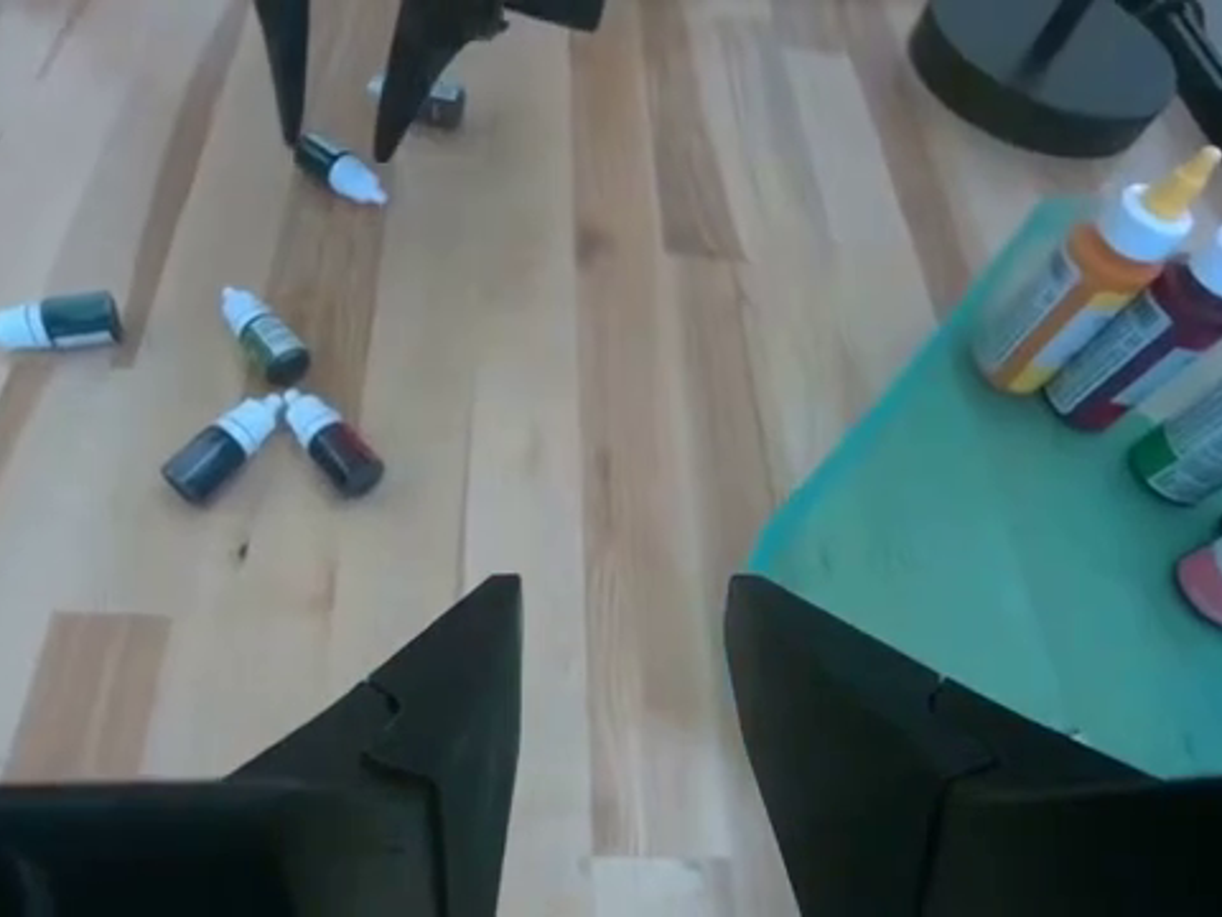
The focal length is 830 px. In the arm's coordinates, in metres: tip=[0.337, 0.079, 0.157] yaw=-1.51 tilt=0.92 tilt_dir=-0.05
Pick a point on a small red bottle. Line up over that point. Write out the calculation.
Small red bottle: at (1192, 306)
Spot straight below the gripper: (501, 815)
Gap right in the picture ≈ 0.247 m
Gap up in the picture ≈ 0.170 m
Picture right, in the arm's axes = (cos(yaw), sin(yaw)) = (cos(-1.51), sin(-1.51)) = (0.061, -0.998)
Picture up, in the arm's axes = (-sin(yaw), cos(yaw)) = (0.998, 0.061)
Move = gap right * picture right + gap up * picture up = 0.247 * (0.061, -0.998) + 0.170 * (0.998, 0.061) = (0.185, -0.236) m
Goal = tip + move = (0.337, 0.079) + (0.185, -0.236) = (0.522, -0.157) m
Distance to move = sqrt(0.185^2 + (-0.236)^2) = 0.300 m
Already lined up (within 0.02 m)? 0.300 >= 0.02, so no
